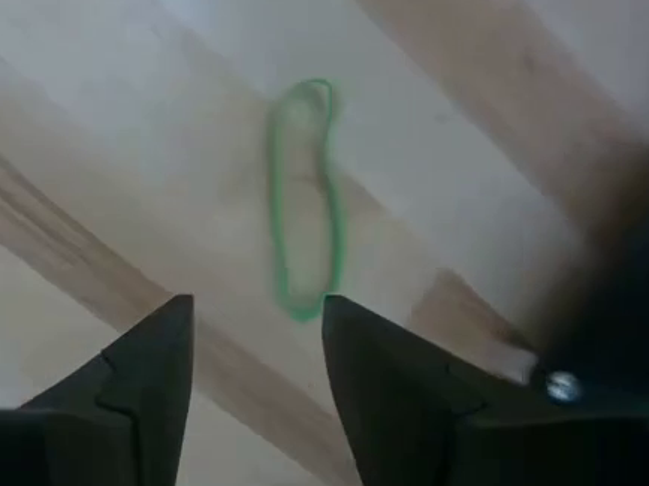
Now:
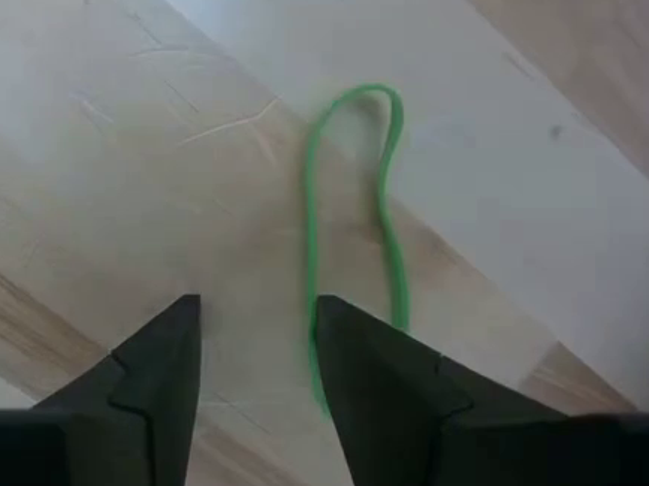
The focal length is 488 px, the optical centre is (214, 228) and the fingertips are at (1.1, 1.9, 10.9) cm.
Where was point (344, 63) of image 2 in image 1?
[297, 64]
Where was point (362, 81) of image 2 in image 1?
[309, 76]
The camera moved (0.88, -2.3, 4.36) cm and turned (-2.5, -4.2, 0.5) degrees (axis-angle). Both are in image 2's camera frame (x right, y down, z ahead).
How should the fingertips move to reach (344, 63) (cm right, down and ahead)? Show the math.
Same point in image 1: (297, 64)
Lens distortion: small
With the camera's turn undone = (297, 64) rotated by (2.5, 4.2, -0.5) degrees = (334, 36)
Shift in y = 36 - 63 = -27 px
Pixels from centre = 36 - 228 = -192 px
Depth = (focal length * move down - pixels from centre * move ahead) / shift = (488 * (-2.3) - (-192) * 4.36) / (-27) = (-1122.4 - (-837.12)) / (-27) = -285.28 / (-27) = 10.6 cm
Right of the camera = (x - centre x) * depth / focal length = (344 - 214) * 10.6 / 488 = 2.8 cm
Down from the camera = (y - centre y) * depth / focal length = (63 - 228) * 10.6 / 488 = -3.6 cm
From the fingertips = (right, down, depth) - fingertips = (2.8, -3.6, 10.6) - (1.1, 1.9, 10.9) = (1.7, -5.5, -0.3) cm
Would closing now pinch that exact spot? no
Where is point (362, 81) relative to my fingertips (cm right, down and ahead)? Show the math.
Same point in image 1: (309, 76)
Lens distortion: small
With the camera's turn undone = (309, 76) rotated by (2.5, 4.2, -0.5) degrees = (347, 48)
Shift in y = 48 - 81 = -33 px
Pixels from centre = 48 - 228 = -180 px
Depth = (focal length * move down - pixels from centre * move ahead) / shift = (488 * (-2.3) - (-180) * 4.36) / (-33) = (-1122.4 - (-784.8)) / (-33) = -337.6 / (-33) = 10.2 cm
Right of the camera = (x - centre x) * depth / focal length = (362 - 214) * 10.2 / 488 = 3.1 cm
Down from the camera = (y - centre y) * depth / focal length = (81 - 228) * 10.2 / 488 = -3.1 cm
From the fingertips = (right, down, depth) - fingertips = (3.1, -3.1, 10.2) - (1.1, 1.9, 10.9) = (2.0, -5.0, -0.7) cm
Would closing now pinch that exact spot? no
